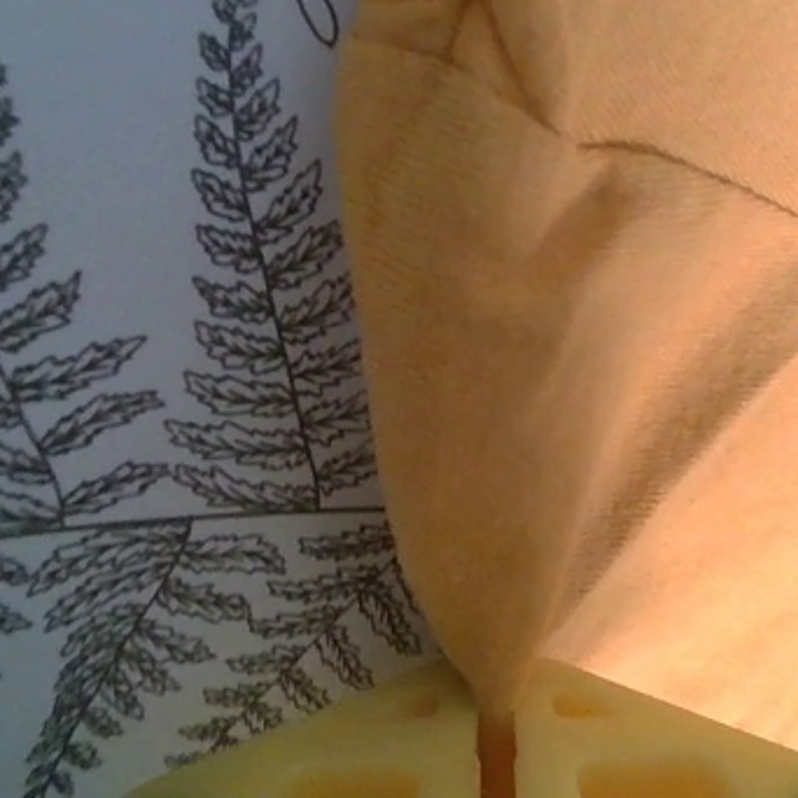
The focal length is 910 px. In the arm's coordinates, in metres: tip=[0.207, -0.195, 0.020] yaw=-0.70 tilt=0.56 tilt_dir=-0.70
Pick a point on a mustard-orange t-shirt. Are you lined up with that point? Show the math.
Mustard-orange t-shirt: pixel (775, 271)
Where the gripper would land: (467, 663)
Gap right in the picture ≈ 0.037 m
Gap up in the picture ≈ 0.039 m
Picture right, in the arm's axes = (cos(yaw), sin(yaw)) = (cos(-0.70), sin(-0.70)) = (0.765, -0.644)
Picture up, in the arm's axes = (-sin(yaw), cos(yaw)) = (0.644, 0.765)
Move = gap right · picture right + gap up · picture up = 0.037 · (0.765, -0.644) + 0.039 · (0.644, 0.765) = (0.053, 0.006) m
Target = tip + move = (0.207, -0.195) + (0.053, 0.006) = (0.260, -0.189) m
Length of the move = √(0.053² + 0.006²) = 0.053 m
Lined up (within 0.02 m)? 0.053 ≥ 0.02, so no
